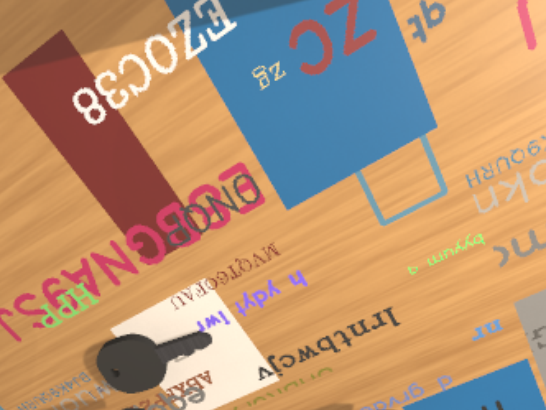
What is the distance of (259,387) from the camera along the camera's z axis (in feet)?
0.457

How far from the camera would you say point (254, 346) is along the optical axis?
0.133 m

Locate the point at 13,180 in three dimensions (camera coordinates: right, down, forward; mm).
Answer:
(-77, -7, 110)

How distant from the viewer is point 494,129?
4.56 inches

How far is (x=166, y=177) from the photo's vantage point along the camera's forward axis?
113 millimetres

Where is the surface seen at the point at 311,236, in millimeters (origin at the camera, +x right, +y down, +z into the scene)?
(11, 11, 122)

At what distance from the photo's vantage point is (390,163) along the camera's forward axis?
11.7 centimetres

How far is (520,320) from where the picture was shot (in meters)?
0.136

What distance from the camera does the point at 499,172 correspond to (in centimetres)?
12.0

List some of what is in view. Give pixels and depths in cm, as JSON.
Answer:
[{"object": "key", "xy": [143, 359], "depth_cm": 12.8}]

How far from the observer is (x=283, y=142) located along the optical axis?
0.370 ft
